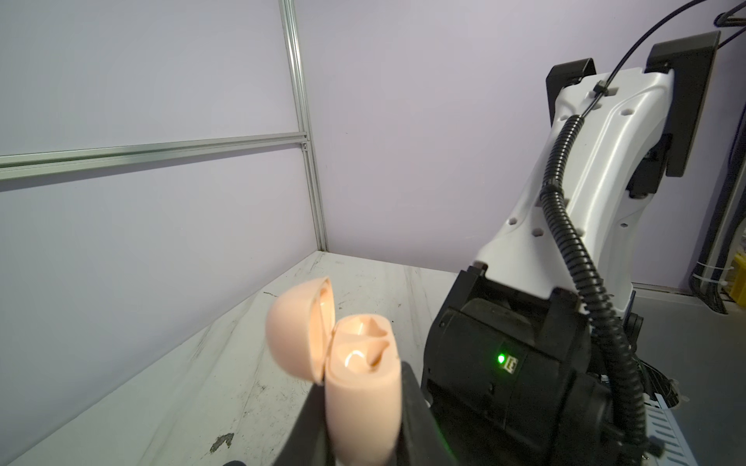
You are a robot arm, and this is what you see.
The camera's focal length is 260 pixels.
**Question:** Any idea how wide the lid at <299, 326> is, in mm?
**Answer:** 19 millimetres

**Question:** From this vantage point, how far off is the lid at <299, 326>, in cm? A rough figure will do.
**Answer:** 7 centimetres

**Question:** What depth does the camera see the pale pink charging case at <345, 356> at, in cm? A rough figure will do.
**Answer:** 7 centimetres

